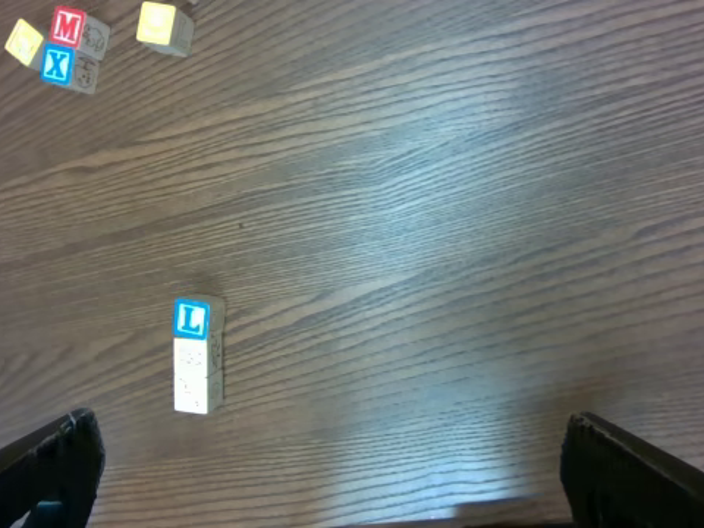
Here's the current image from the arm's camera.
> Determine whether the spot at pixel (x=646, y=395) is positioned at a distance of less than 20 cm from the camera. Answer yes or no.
no
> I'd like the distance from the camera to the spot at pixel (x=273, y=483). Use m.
0.40 m
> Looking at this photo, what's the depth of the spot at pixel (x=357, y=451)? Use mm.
387 mm
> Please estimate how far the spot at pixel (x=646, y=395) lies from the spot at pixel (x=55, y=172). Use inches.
20 in
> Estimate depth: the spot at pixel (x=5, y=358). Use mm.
454 mm
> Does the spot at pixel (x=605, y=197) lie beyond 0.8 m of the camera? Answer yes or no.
no
